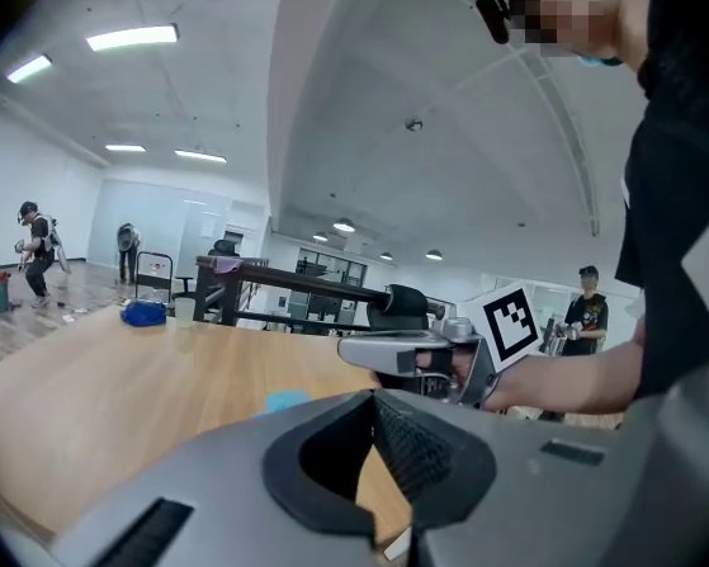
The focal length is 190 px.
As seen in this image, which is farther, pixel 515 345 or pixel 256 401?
pixel 256 401

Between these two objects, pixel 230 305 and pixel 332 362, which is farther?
pixel 230 305

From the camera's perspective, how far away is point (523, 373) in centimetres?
14.8

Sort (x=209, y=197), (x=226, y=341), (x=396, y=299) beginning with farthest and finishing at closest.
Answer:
(x=209, y=197)
(x=396, y=299)
(x=226, y=341)

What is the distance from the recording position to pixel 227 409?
321mm

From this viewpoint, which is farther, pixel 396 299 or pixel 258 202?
pixel 258 202

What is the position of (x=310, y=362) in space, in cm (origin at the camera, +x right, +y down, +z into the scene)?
(-16.2, 28.1, 64.6)

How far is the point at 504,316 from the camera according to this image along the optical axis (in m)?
0.14

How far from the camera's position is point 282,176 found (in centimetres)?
248.3

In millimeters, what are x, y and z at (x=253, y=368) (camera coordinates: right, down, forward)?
(-304, 248, 503)

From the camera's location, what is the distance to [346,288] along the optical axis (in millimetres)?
1028

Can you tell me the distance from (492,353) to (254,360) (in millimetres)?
632

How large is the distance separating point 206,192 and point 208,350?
6007 mm

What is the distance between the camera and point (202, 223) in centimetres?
442.5

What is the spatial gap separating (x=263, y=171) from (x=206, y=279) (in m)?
5.24

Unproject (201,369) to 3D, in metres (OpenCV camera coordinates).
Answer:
(-0.416, 0.224, 0.411)

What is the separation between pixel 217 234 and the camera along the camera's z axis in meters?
4.66

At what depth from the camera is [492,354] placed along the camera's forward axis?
135 millimetres

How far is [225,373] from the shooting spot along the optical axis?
435mm

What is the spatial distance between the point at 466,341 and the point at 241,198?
6.25 m

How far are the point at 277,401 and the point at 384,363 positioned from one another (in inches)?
12.26

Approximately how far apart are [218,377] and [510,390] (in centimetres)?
59.6

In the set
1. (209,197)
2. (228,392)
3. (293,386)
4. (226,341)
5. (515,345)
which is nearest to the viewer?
(515,345)
